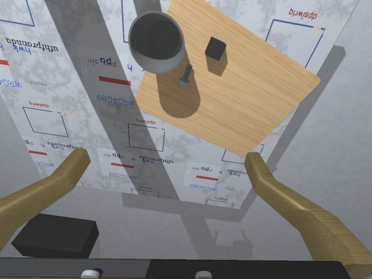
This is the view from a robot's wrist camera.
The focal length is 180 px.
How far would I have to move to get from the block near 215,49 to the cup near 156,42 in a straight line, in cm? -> Around 11.4 centimetres.
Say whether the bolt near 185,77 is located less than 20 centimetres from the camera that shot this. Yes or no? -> No.
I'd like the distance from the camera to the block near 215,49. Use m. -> 0.327 metres from the camera.
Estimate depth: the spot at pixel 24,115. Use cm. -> 47.7 centimetres, roughly.
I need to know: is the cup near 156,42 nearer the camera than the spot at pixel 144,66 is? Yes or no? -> No.
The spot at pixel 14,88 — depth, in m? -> The spot at pixel 14,88 sits about 0.432 metres away.
